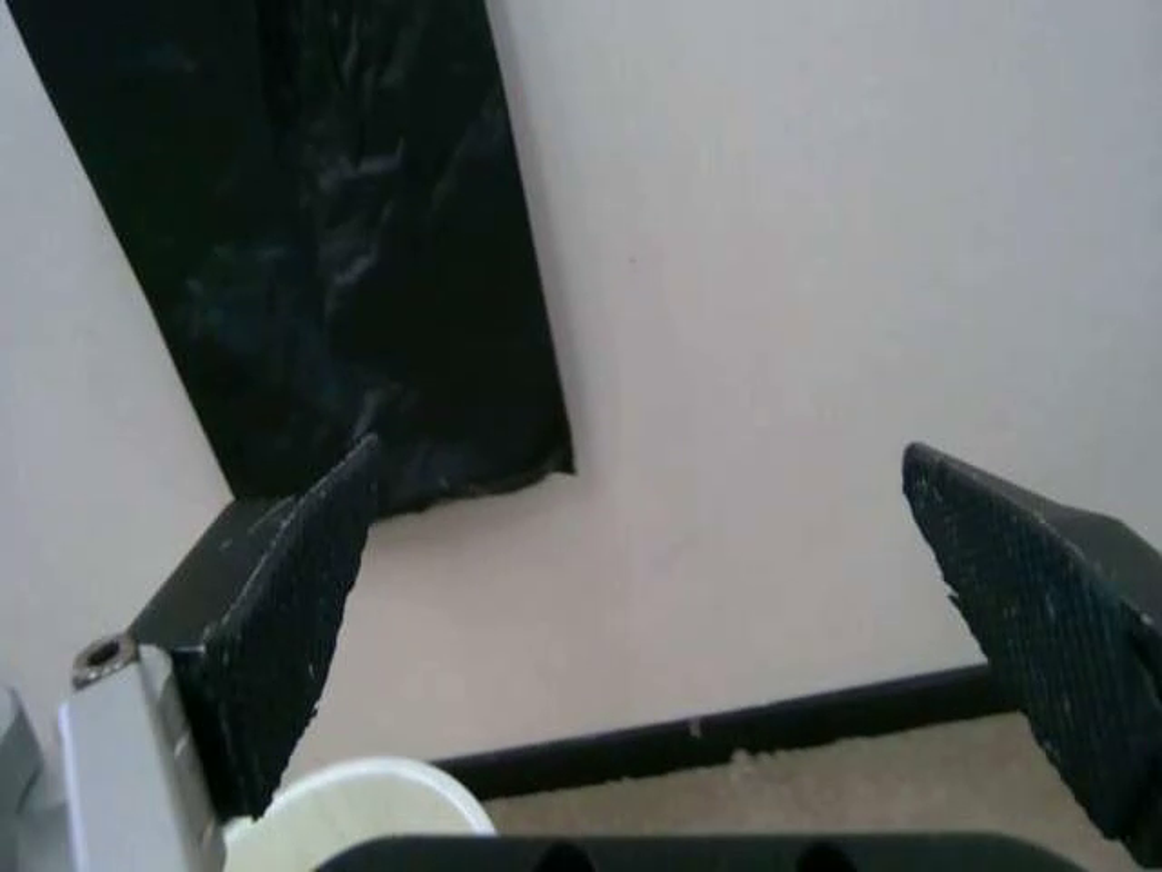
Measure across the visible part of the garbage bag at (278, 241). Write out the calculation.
Physical span ≈ 32.4 cm
Edge pixels: (135, 269), (522, 194)
Apparent span = √((522 - 135)² + (269 - 194)²) = 394 px
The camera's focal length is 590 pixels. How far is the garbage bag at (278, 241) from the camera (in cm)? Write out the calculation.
Depth = focal length × physical span / apparent span = 590 × 32.4 / 394 = 48.5 cm
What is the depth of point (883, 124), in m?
0.45
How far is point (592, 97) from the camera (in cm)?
45.8
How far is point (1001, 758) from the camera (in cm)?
58.2
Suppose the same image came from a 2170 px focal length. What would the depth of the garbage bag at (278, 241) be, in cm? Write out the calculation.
Depth = focal length × physical span / apparent span = 2170 × 32.4 / 394 = 178.4 cm
